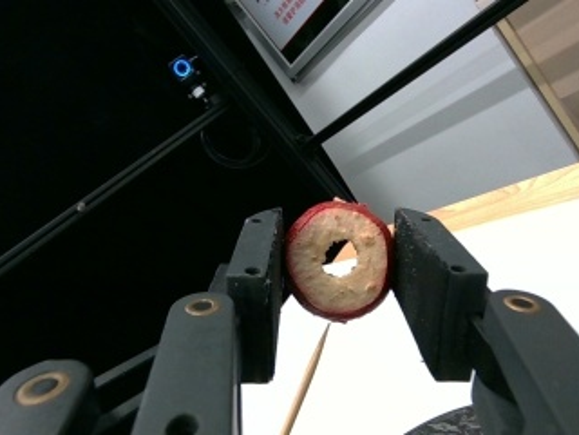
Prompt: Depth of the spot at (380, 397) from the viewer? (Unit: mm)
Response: 285 mm

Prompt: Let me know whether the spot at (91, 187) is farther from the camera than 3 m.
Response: No

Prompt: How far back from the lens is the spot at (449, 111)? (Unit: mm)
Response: 1397 mm

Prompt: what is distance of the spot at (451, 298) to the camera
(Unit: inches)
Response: 2.7 in

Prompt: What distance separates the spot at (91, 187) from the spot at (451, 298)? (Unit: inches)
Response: 51.8 in

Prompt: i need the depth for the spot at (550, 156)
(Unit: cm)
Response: 127.3 cm

